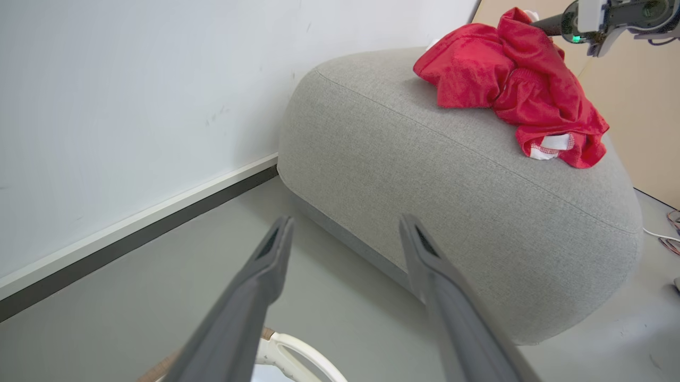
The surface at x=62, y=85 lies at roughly 27.2cm from the camera.
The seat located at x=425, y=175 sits 34.4cm from the camera.
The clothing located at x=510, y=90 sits 32.4cm from the camera.
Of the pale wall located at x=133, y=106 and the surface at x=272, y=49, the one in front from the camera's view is the pale wall located at x=133, y=106.
